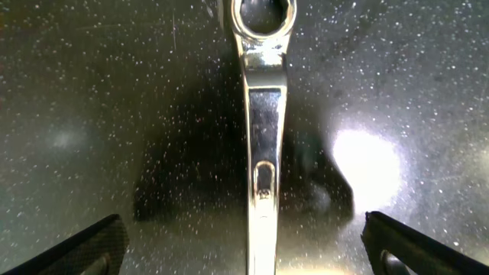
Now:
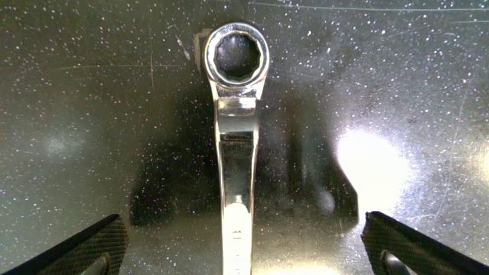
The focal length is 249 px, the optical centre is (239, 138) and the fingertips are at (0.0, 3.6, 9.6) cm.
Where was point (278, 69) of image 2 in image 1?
[302, 25]
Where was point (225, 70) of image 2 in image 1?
[248, 26]
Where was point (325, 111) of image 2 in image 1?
[350, 68]
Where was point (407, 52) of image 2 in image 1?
[435, 5]
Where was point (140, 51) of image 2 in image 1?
[162, 8]
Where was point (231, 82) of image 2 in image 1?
[257, 36]
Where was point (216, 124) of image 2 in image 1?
[244, 80]
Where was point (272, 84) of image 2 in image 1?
[296, 41]
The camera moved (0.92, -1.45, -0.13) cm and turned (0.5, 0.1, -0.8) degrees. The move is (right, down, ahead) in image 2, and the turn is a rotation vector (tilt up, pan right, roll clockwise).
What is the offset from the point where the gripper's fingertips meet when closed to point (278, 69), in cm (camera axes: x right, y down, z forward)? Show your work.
In image 1: (302, 25)
Lens distortion: small
With the camera's turn undone = (302, 25) rotated by (-0.5, -0.1, 0.8) degrees = (303, 29)
Shift in y = 29 − 69 = -40 px
Pixels from centre = 29 − 138 = -109 px
Depth = (focal length × move down − pixels from centre × move ahead) ÷ shift = (249 × (-1.45) − (-109) × (-0.13)) ÷ (-40) = (-361.05 − 14.17) ÷ (-40) = -375.22 ÷ (-40) = 9.4 cm
Right of the camera = (x − centre x) × depth ÷ focal length = (278 − 239) × 9.4 ÷ 249 = 1.5 cm
Down from the camera = (y − centre y) × depth ÷ focal length = (69 − 138) × 9.4 ÷ 249 = -2.6 cm
From the fingertips = (right, down, depth) − fingertips = (1.5, -2.6, 9.4) − (0.0, 3.6, 9.6) = (1.5, -6.2, -0.2) cm
Would the fingertips close on that exact spot? no
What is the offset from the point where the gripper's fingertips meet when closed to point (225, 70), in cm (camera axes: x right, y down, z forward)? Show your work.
In image 1: (248, 26)
Lens distortion: small
With the camera's turn undone = (248, 26) rotated by (-0.5, -0.1, 0.8) degrees = (249, 29)
Shift in y = 29 − 70 = -41 px
Pixels from centre = 29 − 138 = -109 px
Depth = (focal length × move down − pixels from centre × move ahead) ÷ shift = (249 × (-1.45) − (-109) × (-0.13)) ÷ (-41) = (-361.05 − 14.17) ÷ (-41) = -375.22 ÷ (-41) = 9.2 cm
Right of the camera = (x − centre x) × depth ÷ focal length = (225 − 239) × 9.2 ÷ 249 = -0.5 cm
Down from the camera = (y − centre y) × depth ÷ focal length = (70 − 138) × 9.2 ÷ 249 = -2.5 cm
From the fingertips = (right, down, depth) − fingertips = (-0.5, -2.5, 9.2) − (0.0, 3.6, 9.6) = (-0.5, -6.1, -0.4) cm
Would the fingertips close on that exact spot? no
